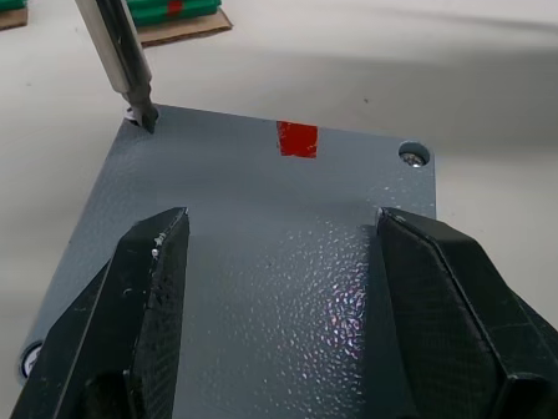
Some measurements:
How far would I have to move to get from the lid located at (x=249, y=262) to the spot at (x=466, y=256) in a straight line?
I get 4.0 cm.
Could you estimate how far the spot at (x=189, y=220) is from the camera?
About 10.1 cm.
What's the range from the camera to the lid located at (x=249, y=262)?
Around 9.8 cm.
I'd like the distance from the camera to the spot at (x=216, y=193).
11.0 cm or so.
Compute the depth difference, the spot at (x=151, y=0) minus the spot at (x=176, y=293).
Looks like 12.5 cm.
